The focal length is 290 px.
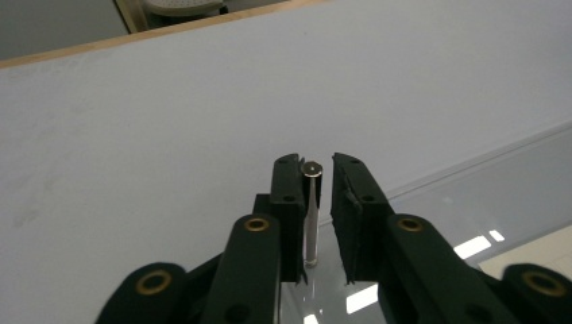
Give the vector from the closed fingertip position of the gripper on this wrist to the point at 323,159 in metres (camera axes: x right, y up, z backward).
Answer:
(0.012, 0.009, -0.063)

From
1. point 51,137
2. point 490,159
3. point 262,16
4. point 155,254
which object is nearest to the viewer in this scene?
point 155,254

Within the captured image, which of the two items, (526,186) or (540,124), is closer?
(526,186)

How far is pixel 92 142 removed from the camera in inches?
7.72

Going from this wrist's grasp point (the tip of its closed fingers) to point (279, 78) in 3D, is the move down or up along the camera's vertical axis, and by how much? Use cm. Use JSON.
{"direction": "up", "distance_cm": 7.3}

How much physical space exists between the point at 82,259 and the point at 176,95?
0.130 meters

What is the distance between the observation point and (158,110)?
21.5 cm

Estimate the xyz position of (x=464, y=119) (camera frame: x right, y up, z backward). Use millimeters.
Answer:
(118, 28, -192)

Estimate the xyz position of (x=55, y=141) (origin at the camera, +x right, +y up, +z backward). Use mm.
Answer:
(-158, 14, -199)

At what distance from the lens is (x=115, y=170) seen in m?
0.179

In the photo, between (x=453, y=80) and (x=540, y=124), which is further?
(x=453, y=80)

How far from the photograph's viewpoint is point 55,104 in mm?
225

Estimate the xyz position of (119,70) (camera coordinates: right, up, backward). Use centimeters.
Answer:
(-14.4, 7.9, -25.1)

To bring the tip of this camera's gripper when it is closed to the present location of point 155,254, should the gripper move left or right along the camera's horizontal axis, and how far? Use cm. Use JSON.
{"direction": "left", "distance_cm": 7.3}

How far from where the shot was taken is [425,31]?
0.881 feet

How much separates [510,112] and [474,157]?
2.14 inches

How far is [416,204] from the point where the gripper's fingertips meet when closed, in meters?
0.072

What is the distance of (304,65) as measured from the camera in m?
0.242

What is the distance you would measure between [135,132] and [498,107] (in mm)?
248

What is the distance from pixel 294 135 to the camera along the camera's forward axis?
0.190 m

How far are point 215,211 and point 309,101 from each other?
0.104 metres

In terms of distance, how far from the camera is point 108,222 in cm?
15.6

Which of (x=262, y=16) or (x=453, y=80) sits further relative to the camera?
(x=262, y=16)

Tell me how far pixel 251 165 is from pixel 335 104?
77mm

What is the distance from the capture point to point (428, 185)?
161mm

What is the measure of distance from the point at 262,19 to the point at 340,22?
3.13 inches

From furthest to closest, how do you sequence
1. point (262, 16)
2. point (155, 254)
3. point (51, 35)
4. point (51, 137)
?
point (51, 35) > point (262, 16) > point (51, 137) > point (155, 254)
